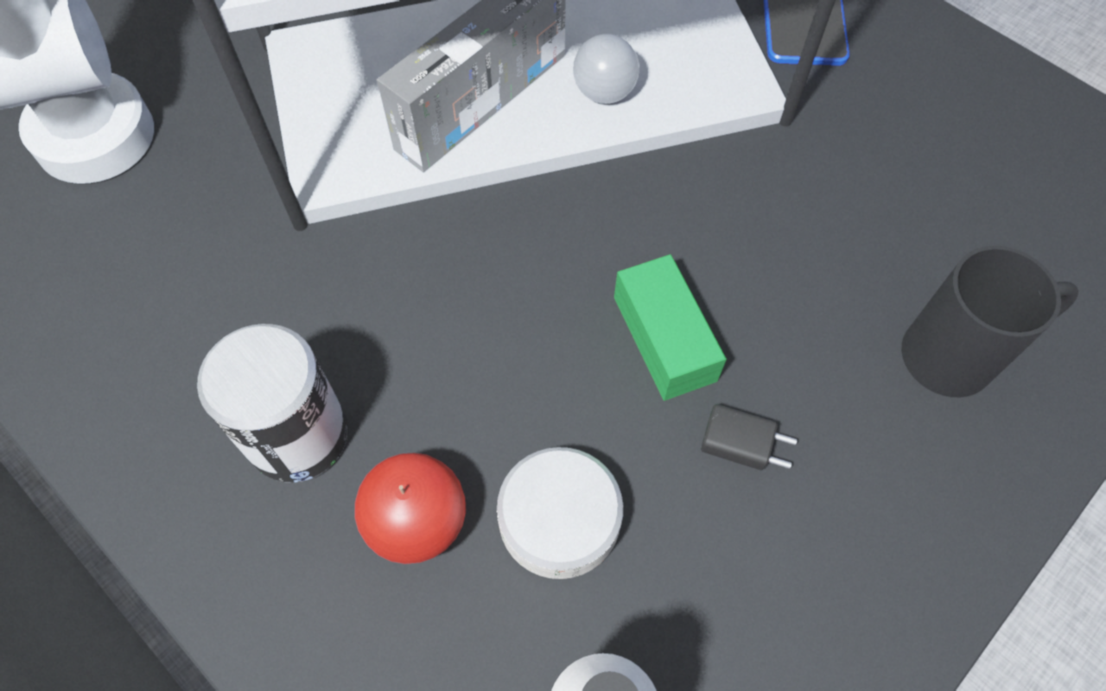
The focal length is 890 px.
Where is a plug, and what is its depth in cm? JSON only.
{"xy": [742, 438], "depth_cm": 63.8}
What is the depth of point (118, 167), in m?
0.758
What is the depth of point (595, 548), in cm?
58.7
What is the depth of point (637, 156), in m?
0.779
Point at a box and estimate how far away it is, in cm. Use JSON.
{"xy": [468, 74], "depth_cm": 70.9}
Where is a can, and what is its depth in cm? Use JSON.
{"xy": [274, 402], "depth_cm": 55.2}
